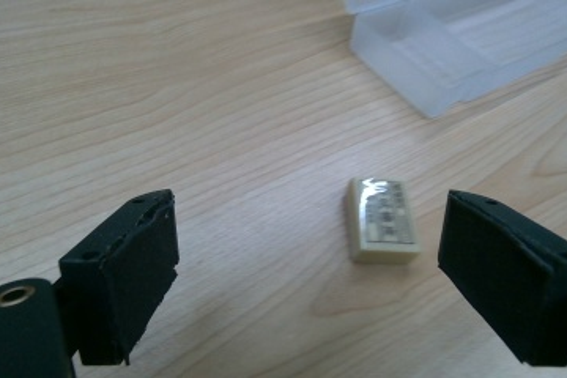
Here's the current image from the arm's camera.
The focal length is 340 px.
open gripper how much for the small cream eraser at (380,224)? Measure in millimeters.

roughly 24 millimeters

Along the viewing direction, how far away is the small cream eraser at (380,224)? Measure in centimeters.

roughly 12.9 centimeters

